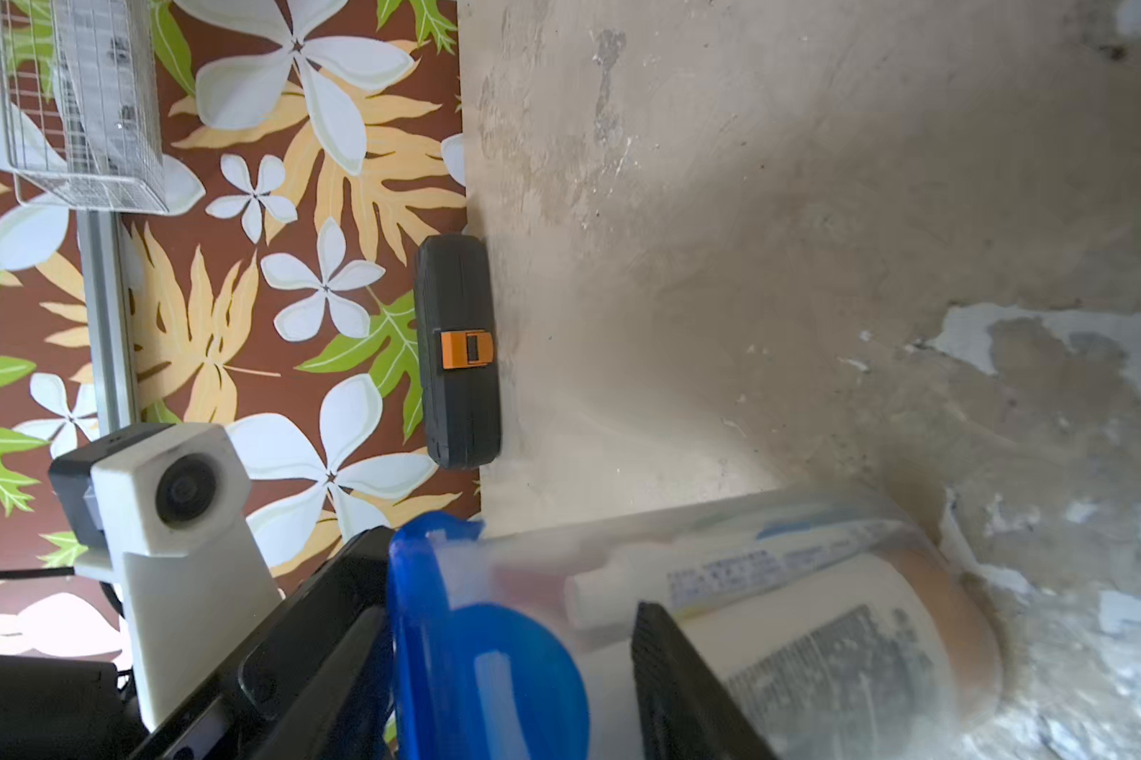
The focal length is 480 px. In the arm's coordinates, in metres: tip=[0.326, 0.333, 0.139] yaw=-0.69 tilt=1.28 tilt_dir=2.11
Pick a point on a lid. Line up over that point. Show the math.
Lid: pixel (493, 729)
Where the gripper would land: (730, 586)
Offset right in the picture: about 0.015 m (measured in the arm's xy plane; from this camera angle, the point appears left of the landing spot)
Offset up in the picture: about -0.003 m
Picture right, in the arm's axes = (cos(yaw), sin(yaw)) = (cos(-0.69), sin(-0.69)) = (0.771, -0.637)
Picture up, in the arm's axes = (-sin(yaw), cos(yaw)) = (0.637, 0.771)
Move = offset right * picture right + offset up * picture up = 0.015 * (0.771, -0.637) + (-0.003) * (0.637, 0.771) = (0.010, -0.012) m
Target = tip + move = (0.326, 0.333) + (0.010, -0.012) = (0.336, 0.321) m
Distance to move = sqrt(0.010^2 + (-0.012)^2) = 0.016 m
Already lined up (within 0.02 m)? 0.016 < 0.02, so yes
